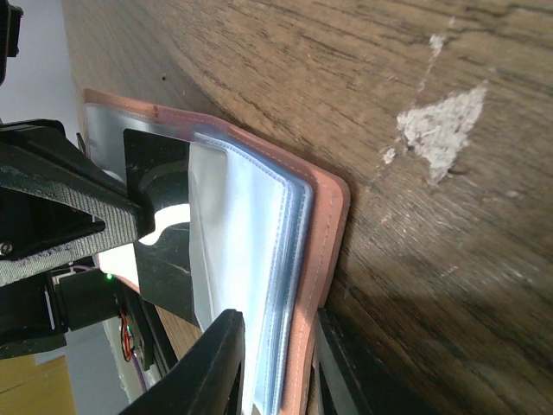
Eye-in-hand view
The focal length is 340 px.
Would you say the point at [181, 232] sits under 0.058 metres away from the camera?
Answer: no
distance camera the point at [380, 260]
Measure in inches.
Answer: 3 inches
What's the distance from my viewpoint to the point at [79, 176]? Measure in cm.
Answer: 14 centimetres
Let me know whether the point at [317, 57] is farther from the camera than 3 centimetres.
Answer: yes
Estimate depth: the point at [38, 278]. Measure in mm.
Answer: 355 millimetres
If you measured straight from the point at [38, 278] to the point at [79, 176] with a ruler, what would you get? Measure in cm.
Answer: 28 centimetres
